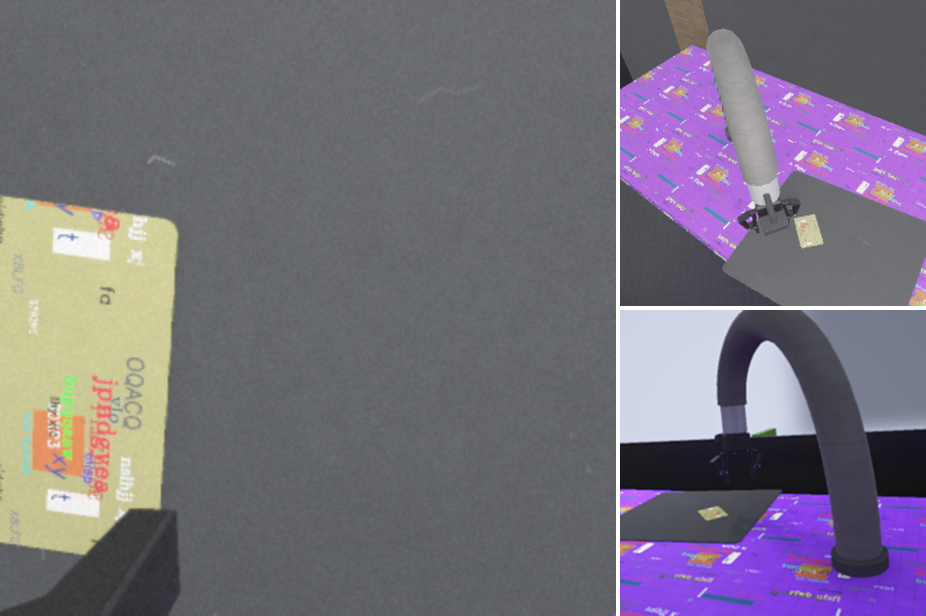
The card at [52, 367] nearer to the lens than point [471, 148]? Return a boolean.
false

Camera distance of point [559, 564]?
0.166 m

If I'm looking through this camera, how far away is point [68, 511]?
0.183 m

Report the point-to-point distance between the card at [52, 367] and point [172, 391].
0.028 m

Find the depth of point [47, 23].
0.158 m

